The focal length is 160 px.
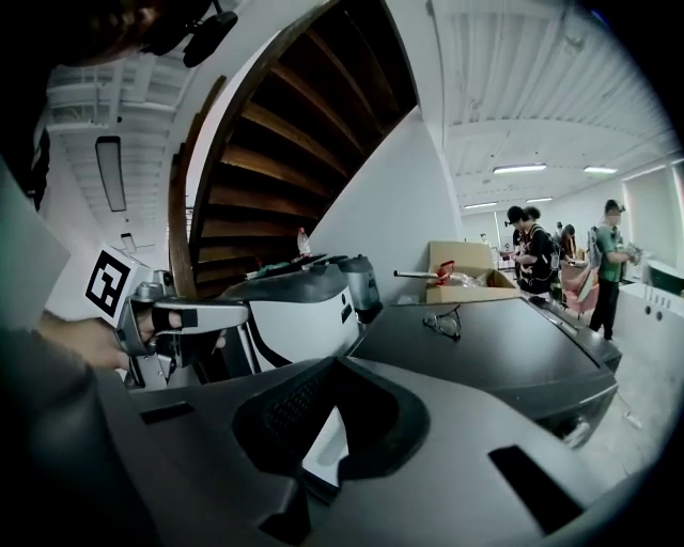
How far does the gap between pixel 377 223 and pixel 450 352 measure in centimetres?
144.4

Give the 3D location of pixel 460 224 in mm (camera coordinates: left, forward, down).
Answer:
(-1269, 1441, -539)

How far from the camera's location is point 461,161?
7.473 feet

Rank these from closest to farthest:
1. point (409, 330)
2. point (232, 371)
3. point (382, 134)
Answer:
point (409, 330)
point (232, 371)
point (382, 134)

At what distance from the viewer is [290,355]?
536mm

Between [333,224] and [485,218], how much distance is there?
6.367 m

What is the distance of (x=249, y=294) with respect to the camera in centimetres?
56.5

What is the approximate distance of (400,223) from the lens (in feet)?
4.871

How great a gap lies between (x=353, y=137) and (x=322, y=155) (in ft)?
1.196

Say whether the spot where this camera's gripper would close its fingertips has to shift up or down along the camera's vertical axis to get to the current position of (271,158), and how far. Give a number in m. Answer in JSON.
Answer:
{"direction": "up", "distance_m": 0.895}

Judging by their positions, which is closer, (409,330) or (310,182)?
(409,330)

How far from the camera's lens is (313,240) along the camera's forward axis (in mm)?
1896

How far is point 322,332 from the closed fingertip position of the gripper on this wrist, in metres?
0.482

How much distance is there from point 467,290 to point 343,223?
133.7 cm

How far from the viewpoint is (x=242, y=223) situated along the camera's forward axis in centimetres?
120.6

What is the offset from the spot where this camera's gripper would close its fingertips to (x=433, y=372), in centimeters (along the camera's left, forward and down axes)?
(-19.6, 16.6, 14.3)

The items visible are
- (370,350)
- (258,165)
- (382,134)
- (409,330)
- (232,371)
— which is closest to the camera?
(370,350)

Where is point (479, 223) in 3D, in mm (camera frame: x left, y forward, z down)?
(-5210, 4797, -1947)

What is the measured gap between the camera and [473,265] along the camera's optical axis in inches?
44.24

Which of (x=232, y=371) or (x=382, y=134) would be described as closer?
(x=232, y=371)

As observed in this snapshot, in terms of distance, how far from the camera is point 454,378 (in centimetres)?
23.6

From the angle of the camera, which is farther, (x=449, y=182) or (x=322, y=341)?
(x=449, y=182)

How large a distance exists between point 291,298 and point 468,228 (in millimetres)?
6974

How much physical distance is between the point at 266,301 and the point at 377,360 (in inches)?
15.94

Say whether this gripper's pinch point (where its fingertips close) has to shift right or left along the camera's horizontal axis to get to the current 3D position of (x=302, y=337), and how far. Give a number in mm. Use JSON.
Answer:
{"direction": "left", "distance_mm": 123}

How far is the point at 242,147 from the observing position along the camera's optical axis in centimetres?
75.8

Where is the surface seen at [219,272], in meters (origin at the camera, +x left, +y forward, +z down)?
(1.200, 1.388, -0.027)
